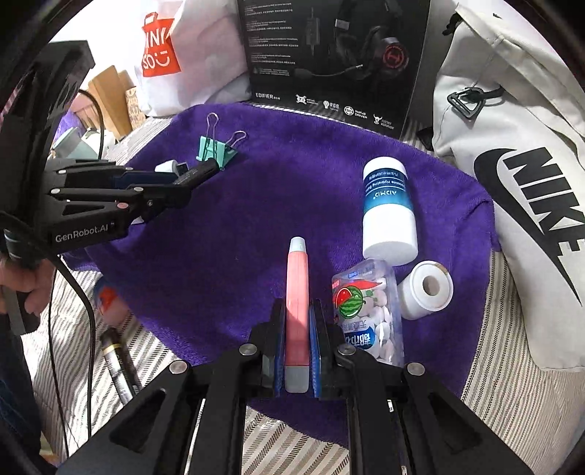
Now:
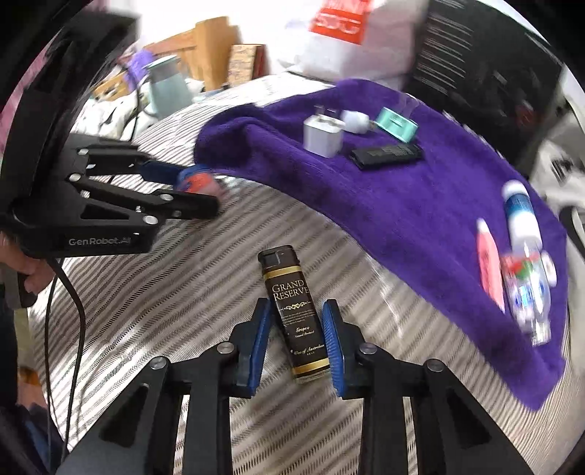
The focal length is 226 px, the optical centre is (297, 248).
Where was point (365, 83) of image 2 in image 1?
[193, 111]
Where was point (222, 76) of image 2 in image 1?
[127, 122]
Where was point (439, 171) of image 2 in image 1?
[257, 188]
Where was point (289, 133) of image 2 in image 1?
hidden
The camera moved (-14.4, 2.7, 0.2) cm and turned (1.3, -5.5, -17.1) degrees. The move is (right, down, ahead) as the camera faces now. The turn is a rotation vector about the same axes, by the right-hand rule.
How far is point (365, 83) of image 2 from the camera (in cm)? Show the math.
Same point in image 1: (193, 111)
Lens distortion: too large to triangulate
Estimated depth ≈ 22.8 cm
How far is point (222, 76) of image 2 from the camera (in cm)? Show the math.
Same point in image 1: (127, 122)
Lens distortion: too large to triangulate
Estimated depth ≈ 60.3 cm
